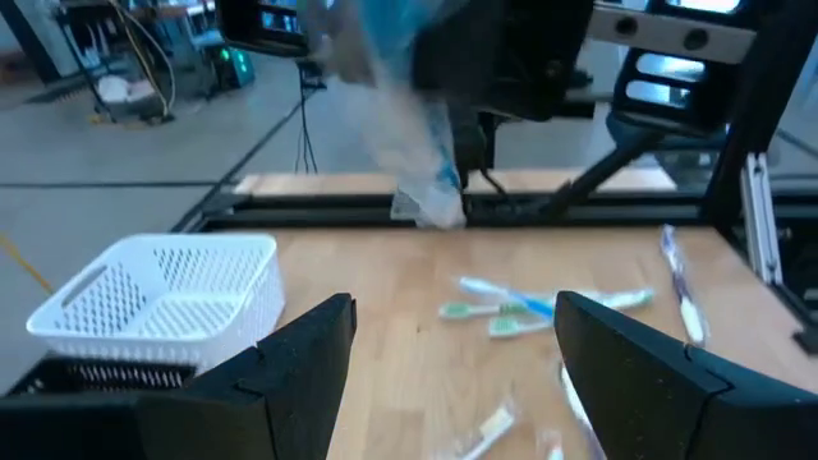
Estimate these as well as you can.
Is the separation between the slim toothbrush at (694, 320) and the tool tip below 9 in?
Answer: no
